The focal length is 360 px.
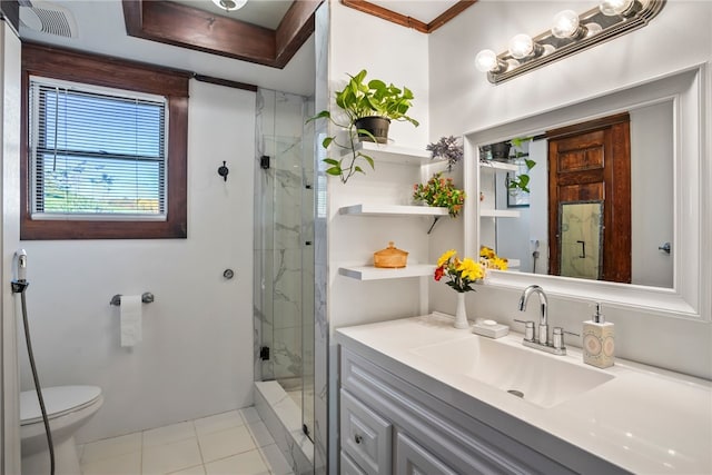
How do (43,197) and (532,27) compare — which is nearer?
(532,27)

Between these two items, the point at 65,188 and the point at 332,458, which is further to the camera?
the point at 65,188

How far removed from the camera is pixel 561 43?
131cm

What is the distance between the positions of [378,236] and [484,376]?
76cm

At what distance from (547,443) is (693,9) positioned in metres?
1.23

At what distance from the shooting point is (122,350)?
225 centimetres

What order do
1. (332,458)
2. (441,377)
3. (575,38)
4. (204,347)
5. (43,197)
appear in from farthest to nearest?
(204,347) → (43,197) → (332,458) → (575,38) → (441,377)

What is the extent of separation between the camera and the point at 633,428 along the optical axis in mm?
769

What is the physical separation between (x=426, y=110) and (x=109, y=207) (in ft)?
6.46

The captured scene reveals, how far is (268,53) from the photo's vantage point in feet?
7.23

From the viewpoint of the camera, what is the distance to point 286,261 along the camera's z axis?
268 cm

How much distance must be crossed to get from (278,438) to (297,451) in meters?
0.29

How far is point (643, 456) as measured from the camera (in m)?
0.67

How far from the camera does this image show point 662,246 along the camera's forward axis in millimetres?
1096

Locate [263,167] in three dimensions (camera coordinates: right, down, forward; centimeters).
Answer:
(-67, -51, 263)

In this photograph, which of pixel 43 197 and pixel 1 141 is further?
pixel 43 197

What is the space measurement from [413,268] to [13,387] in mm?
1599

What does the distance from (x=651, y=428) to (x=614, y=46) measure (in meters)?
1.13

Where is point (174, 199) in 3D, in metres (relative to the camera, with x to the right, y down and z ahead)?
(-1.18, -0.25, 2.37)

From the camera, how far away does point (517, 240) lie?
4.93 ft

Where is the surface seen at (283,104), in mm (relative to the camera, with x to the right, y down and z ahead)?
(-548, -1004, 2734)

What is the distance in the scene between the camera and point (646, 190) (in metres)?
1.13

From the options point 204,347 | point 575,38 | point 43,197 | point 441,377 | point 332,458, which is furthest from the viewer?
point 204,347
